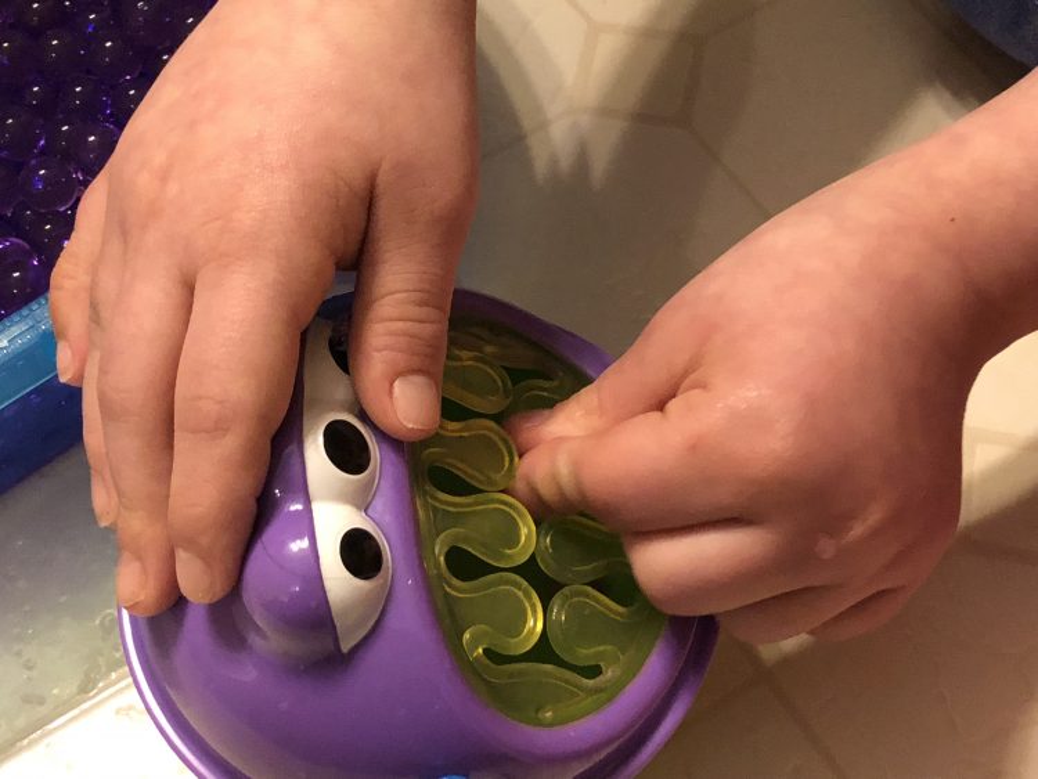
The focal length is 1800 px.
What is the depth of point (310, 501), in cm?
28.4
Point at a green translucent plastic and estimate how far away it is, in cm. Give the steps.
Location: (515, 562)
Endpoints: (454, 321), (570, 720)
Apparent size = sqrt((570 - 454)^2 + (720 - 321)^2) = 416 px
Actual size ≈ 7.3 cm
Depth = focal length * actual size / apparent size = 1800 * 7.3 / 416 = 31.6 cm
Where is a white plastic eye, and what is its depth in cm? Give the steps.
Location: (342, 491)
Endpoints: (317, 323), (361, 638)
Apparent size = sqrt((361 - 317)^2 + (638 - 323)^2) = 318 px
Actual size ≈ 5.1 cm
Depth = focal length * actual size / apparent size = 1800 * 5.1 / 318 = 28.9 cm
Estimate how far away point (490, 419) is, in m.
0.33
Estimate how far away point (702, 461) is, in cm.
29.4
